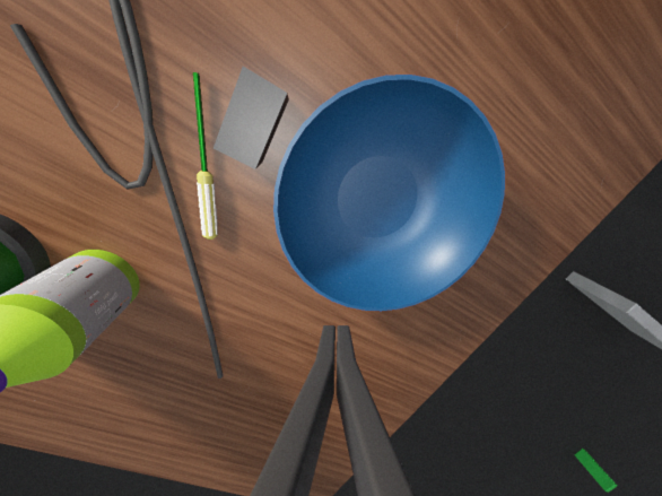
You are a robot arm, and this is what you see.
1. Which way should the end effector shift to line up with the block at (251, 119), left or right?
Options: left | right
left
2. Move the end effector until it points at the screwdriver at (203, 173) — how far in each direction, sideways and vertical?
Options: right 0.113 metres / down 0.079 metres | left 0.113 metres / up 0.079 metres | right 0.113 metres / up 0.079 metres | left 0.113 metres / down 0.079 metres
left 0.113 metres / up 0.079 metres
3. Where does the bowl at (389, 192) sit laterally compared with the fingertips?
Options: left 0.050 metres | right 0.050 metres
right 0.050 metres
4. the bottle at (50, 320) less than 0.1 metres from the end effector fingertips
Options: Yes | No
No
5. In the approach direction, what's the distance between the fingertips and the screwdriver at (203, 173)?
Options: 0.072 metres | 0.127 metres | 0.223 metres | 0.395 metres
0.127 metres
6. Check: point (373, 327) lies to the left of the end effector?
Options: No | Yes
No
